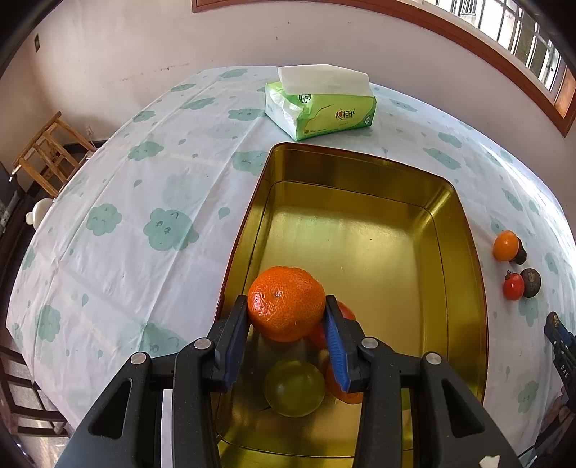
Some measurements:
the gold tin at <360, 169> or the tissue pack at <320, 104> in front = The gold tin.
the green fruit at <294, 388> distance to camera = 10.2 centimetres.
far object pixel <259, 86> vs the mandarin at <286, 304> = Pixel <259, 86>.
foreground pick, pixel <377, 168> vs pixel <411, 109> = Pixel <377, 168>.
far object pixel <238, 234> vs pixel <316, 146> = Pixel <316, 146>.
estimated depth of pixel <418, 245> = 18.5 centimetres.
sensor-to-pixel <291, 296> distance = 10.1 centimetres.
